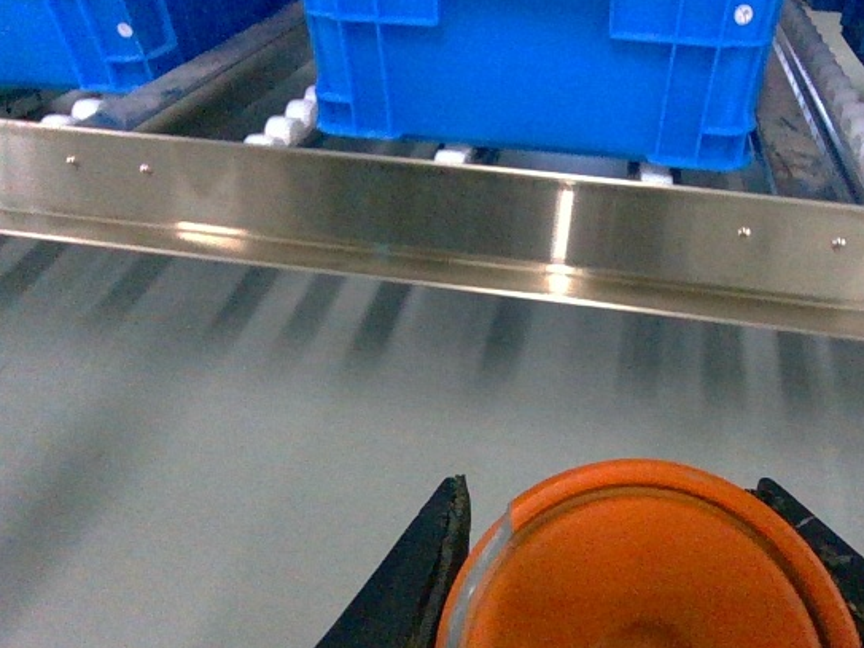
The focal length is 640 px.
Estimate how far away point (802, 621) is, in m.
0.067
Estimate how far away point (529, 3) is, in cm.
39.8
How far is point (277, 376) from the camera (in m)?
0.785
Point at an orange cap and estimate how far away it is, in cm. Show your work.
Pixel: (637, 586)
Edges: (454, 586), (834, 586)
Apparent span = 834 - 454 = 380 px
Actual span ≈ 4.1 cm
Depth = focal length · actual span / apparent span = 640 · 4.1 / 380 = 6.9 cm
